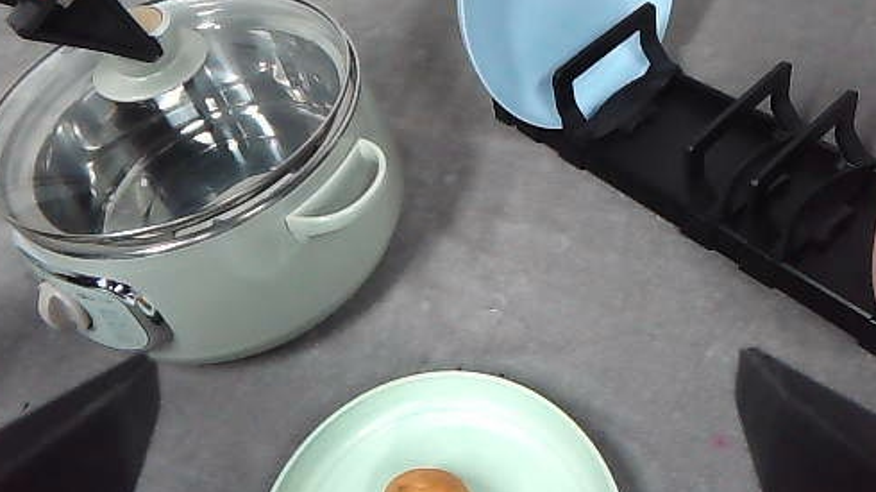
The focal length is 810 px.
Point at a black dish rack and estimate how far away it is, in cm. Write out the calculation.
Position in the image: (780, 190)
Opposite edges: (747, 271), (858, 96)
Size in pixels = √((858 − 747)² + (271 − 96)²) = 207 px
Actual size ≈ 13.0 cm
Depth = focal length × actual size ÷ size in pixels = 810 × 13.0 ÷ 207 = 50.9 cm
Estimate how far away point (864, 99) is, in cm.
60.7
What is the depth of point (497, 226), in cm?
58.8
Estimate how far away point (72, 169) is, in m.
0.556
